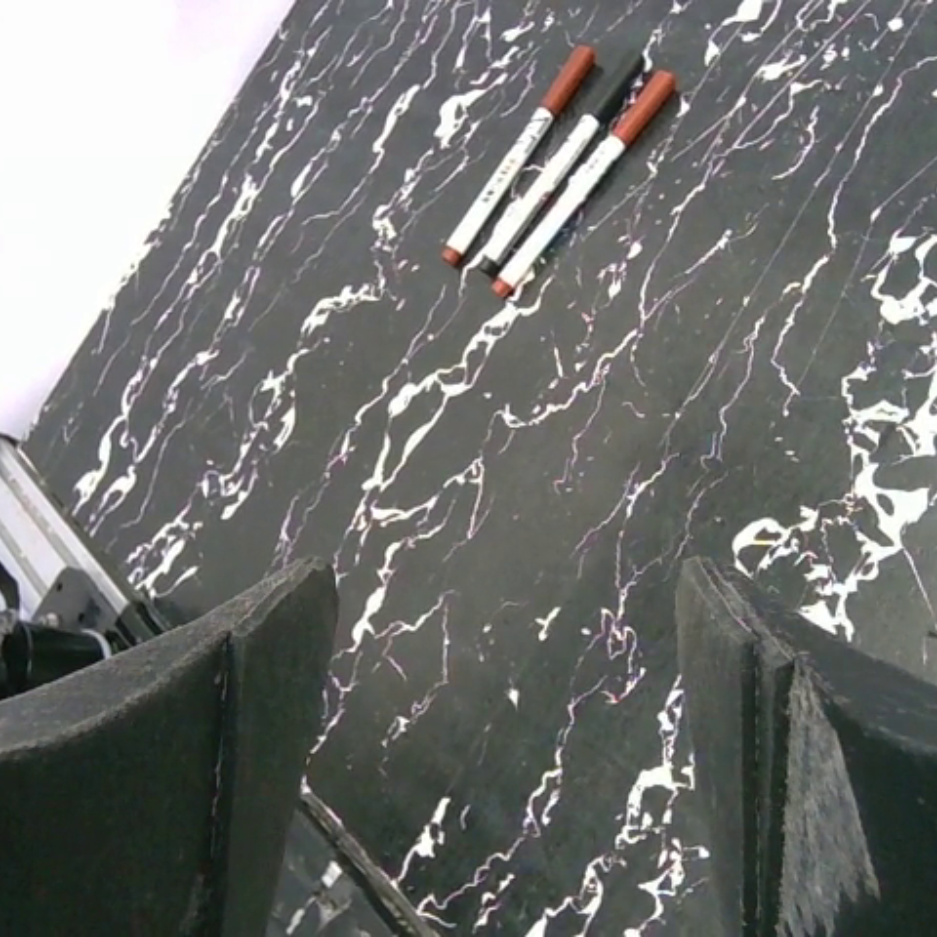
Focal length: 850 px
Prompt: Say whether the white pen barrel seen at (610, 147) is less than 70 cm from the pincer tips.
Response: Yes

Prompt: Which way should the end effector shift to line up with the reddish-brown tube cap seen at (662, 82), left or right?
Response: Hmm, right.

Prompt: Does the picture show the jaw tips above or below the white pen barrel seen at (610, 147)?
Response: In the picture, the jaw tips are below the white pen barrel seen at (610, 147).

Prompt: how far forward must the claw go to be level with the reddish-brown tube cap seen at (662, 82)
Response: Close to 34.3 cm.

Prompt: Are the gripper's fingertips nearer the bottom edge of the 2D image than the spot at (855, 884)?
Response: No.

